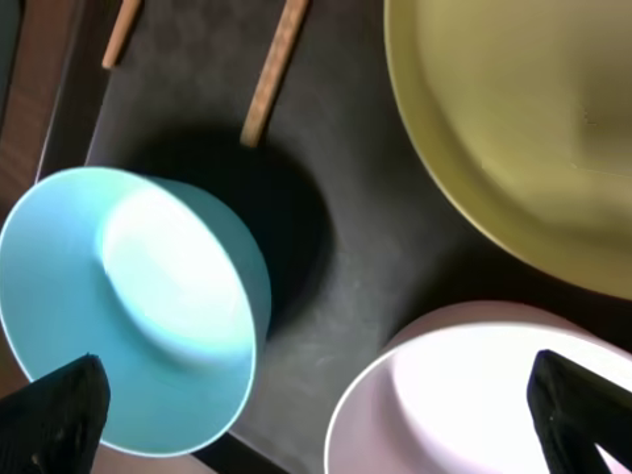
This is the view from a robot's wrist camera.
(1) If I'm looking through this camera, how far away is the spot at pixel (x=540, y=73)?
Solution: roughly 0.148 m
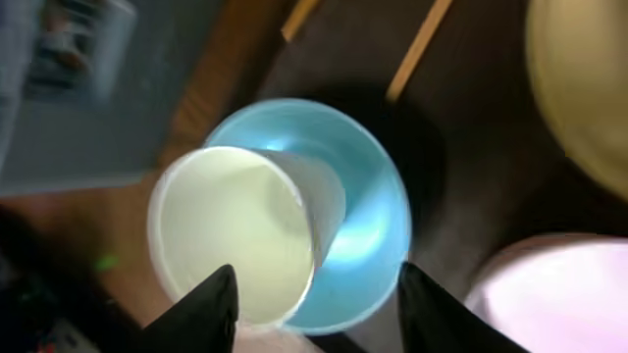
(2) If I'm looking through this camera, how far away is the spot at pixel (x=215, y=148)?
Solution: roughly 0.121 m
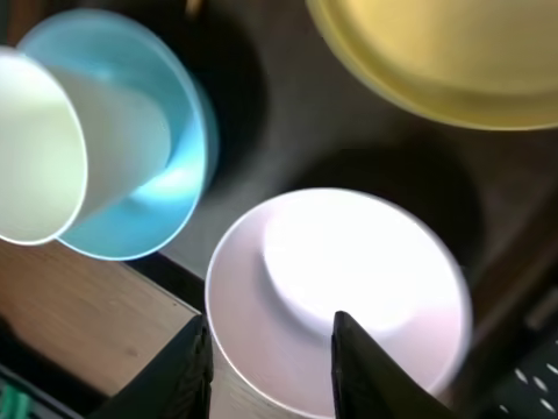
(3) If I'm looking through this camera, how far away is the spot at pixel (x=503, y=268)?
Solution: roughly 0.195 m
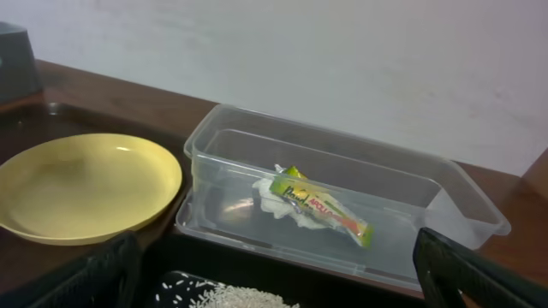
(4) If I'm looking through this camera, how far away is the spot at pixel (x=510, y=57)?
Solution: roughly 0.506 m
